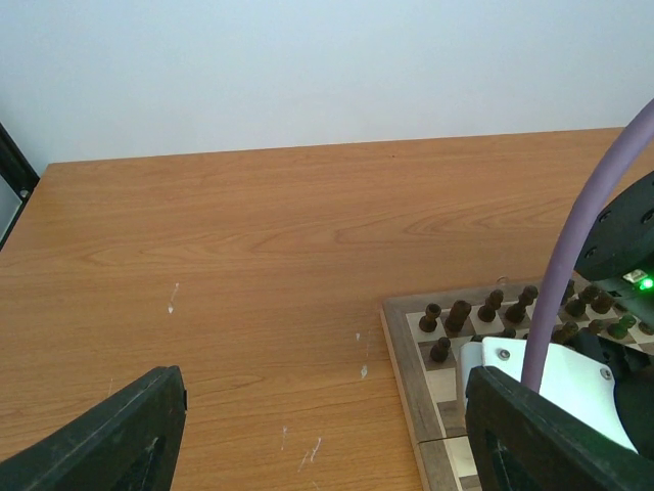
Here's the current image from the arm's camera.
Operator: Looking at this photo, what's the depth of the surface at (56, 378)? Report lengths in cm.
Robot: I'd say 38.5 centimeters.
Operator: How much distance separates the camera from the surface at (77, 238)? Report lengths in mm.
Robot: Roughly 504 millimeters from the viewpoint.
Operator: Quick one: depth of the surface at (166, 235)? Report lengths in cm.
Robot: Looks like 50.8 centimeters.
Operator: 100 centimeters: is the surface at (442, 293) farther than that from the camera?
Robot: no
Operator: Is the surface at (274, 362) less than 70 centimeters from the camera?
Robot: yes
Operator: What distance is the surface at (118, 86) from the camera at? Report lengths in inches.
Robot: Close to 20.8 inches.
